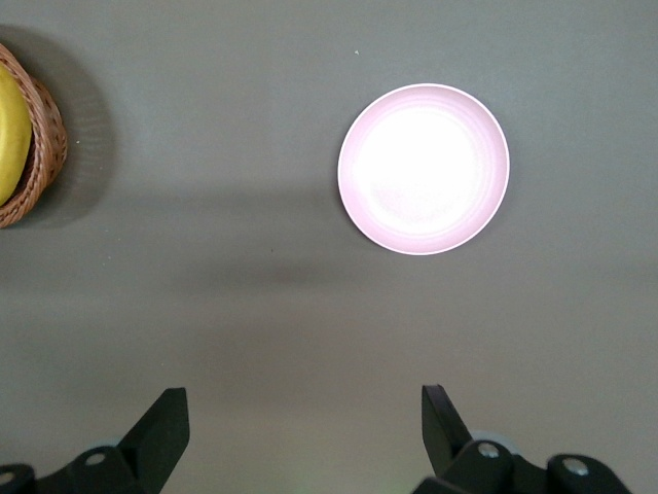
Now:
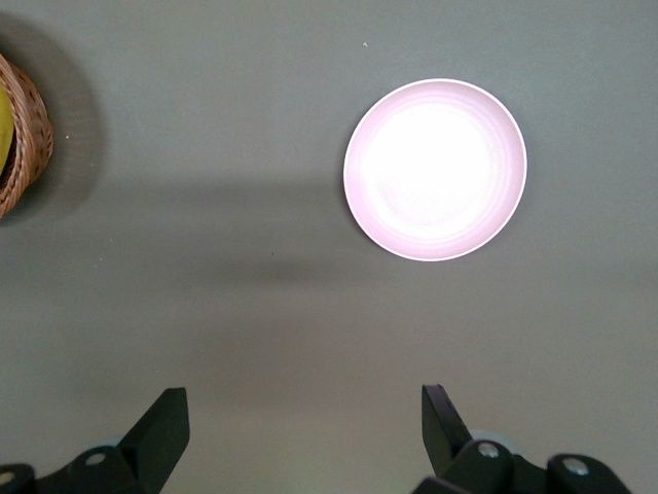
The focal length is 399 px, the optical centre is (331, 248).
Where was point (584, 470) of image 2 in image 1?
on the gripper
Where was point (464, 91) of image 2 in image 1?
[449, 94]
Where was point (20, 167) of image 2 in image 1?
[38, 170]
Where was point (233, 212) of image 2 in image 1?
[235, 211]
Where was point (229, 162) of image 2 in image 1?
[231, 163]
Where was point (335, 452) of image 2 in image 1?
[334, 439]
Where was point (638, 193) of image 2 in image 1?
[616, 189]
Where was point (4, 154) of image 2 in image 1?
[23, 158]
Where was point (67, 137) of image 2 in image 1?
[78, 142]
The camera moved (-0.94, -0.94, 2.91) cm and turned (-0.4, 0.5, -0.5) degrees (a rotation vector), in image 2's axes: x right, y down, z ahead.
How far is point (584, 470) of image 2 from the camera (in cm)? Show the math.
In image 1: it moves with the camera, so can't triangulate
Depth: about 9.2 cm
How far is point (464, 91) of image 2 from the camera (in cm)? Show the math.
In image 1: (449, 94)
Lens distortion: small
Corrected for the turn = (449, 94) rotated by (0.4, -0.5, 0.5) degrees = (447, 92)
Shift in x = 447 - 464 = -17 px
Pixels from centre = 447 - 331 = 116 px
Depth = (focal length * move right - pixels from centre * move ahead) / shift = (399 * (-0.94) - 116 * 2.91) / (-17) = (-375.06 - 337.56) / (-17) = -712.62 / (-17) = 41.9 cm
